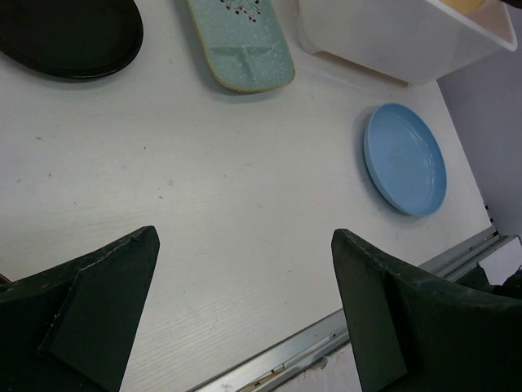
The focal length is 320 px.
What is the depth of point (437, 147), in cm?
58.6
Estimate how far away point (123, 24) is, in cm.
34.9
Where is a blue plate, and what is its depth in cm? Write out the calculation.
Pixel: (403, 157)
Endpoints: (378, 108), (431, 214)
Span in the image = √((431 − 378)² + (214 − 108)²) = 119 px
Actual span ≈ 19.9 cm
Depth = focal length × actual span / span in the image = 320 × 19.9 / 119 = 53.5 cm
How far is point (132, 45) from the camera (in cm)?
34.5
